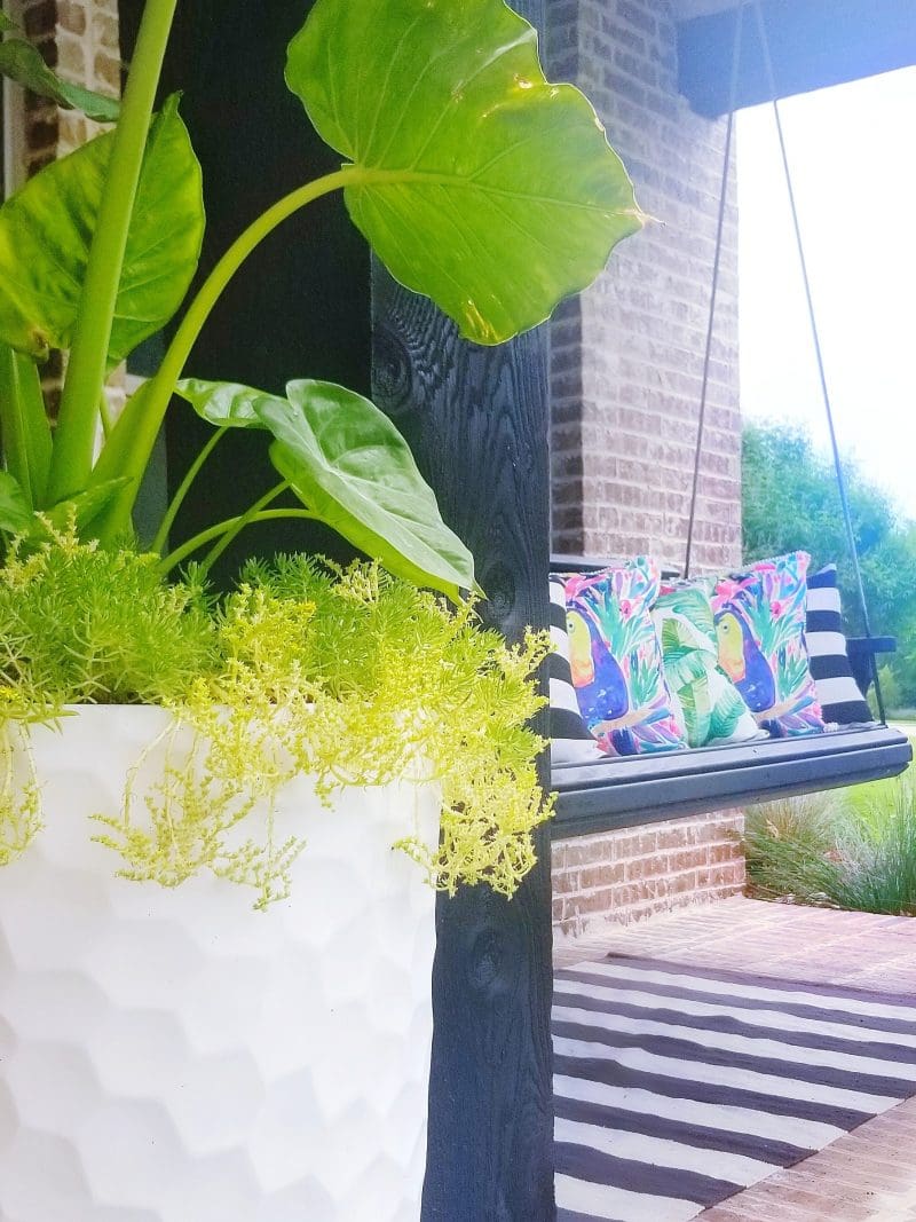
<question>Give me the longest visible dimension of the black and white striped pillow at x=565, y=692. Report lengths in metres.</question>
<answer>0.38</answer>
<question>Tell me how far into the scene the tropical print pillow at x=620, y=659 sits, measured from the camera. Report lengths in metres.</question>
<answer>4.32</answer>
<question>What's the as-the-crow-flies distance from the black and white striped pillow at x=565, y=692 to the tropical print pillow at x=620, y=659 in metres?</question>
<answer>0.33</answer>
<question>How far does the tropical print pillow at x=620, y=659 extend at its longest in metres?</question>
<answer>0.41</answer>
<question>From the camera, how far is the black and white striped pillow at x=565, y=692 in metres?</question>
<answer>4.03</answer>
